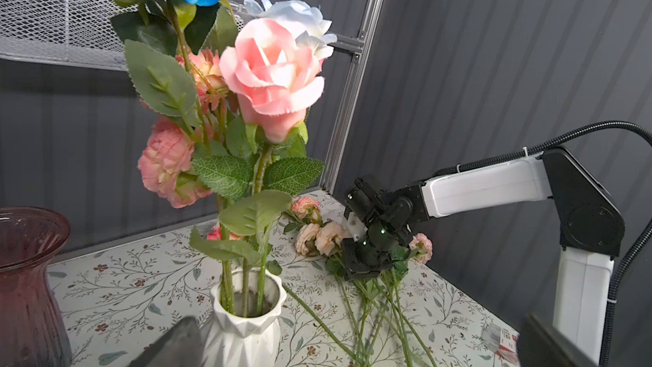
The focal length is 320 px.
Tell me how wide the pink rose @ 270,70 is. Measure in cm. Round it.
around 5 centimetres
